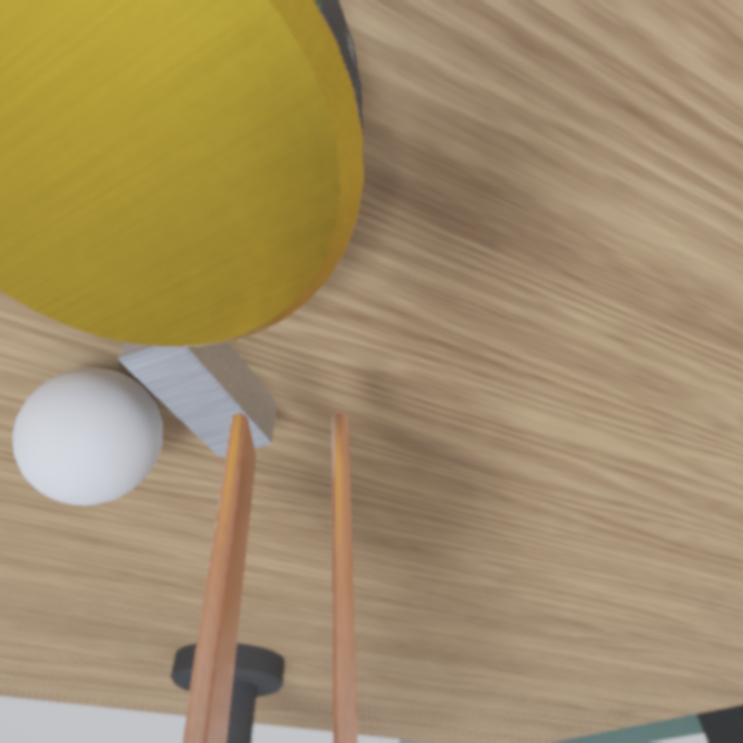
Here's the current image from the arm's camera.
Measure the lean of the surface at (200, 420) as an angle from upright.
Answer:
90 deg
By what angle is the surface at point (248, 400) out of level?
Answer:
90 deg
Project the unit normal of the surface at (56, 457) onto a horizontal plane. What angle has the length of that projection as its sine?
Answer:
37 deg
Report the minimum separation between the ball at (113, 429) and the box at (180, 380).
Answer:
0.7 cm
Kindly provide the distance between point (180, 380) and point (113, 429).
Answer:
2.4 cm
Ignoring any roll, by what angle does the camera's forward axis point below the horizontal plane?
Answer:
43 deg
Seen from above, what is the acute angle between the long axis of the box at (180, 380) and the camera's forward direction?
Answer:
19 deg
